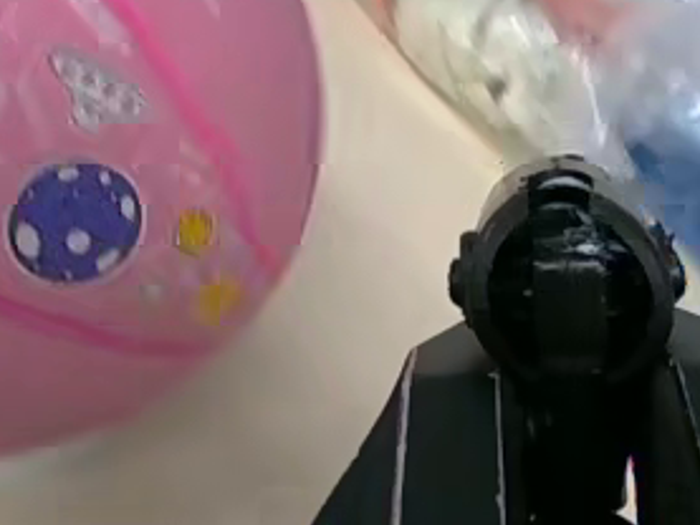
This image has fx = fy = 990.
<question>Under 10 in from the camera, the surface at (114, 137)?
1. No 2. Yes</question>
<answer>2.</answer>
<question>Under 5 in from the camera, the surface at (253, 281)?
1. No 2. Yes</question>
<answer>1.</answer>
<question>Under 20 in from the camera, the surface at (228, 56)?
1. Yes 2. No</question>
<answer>1.</answer>
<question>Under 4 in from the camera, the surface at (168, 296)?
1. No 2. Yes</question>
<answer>1.</answer>
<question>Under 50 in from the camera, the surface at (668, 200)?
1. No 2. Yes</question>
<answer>2.</answer>
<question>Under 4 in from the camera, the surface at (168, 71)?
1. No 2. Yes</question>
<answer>1.</answer>
